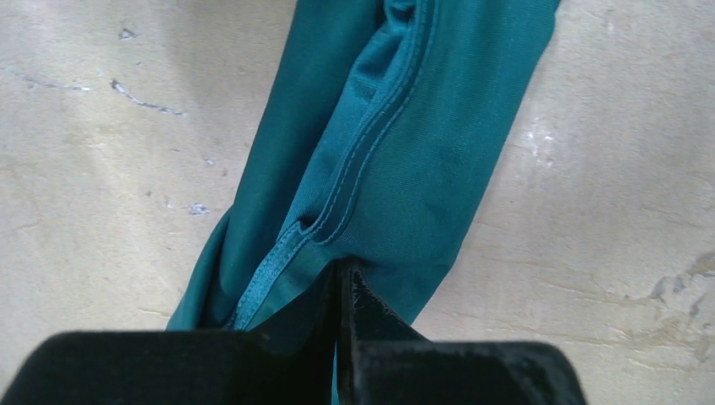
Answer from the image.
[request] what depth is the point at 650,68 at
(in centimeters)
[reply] 12.3
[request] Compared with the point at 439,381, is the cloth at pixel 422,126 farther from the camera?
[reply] yes
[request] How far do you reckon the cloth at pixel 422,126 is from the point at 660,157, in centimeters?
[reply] 9.0
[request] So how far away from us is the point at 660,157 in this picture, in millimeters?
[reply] 132
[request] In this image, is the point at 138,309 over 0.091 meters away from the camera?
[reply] yes
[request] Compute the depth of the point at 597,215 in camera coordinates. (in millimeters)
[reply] 141
